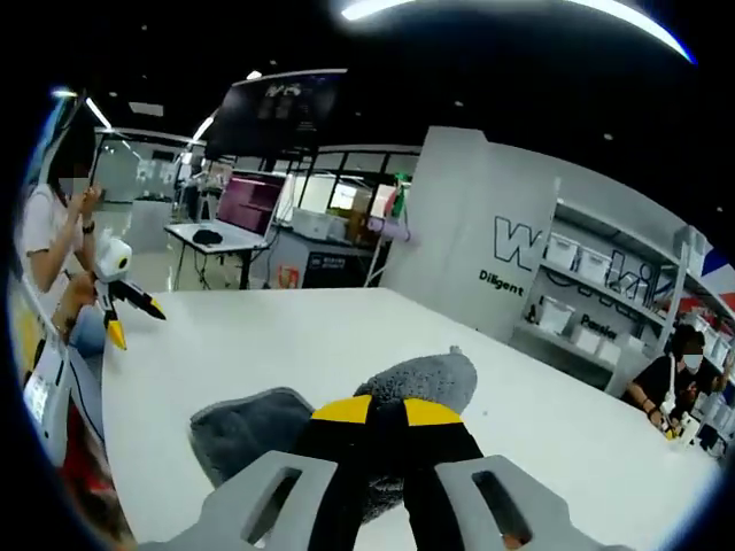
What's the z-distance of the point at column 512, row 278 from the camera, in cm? About 236.9cm.
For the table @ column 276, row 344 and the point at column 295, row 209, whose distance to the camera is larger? The point at column 295, row 209.
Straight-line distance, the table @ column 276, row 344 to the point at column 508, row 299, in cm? About 250.0cm.
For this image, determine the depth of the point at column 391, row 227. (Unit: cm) About 241.9cm.
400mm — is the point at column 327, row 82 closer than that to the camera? No.
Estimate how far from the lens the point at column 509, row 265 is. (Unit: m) About 2.396m.
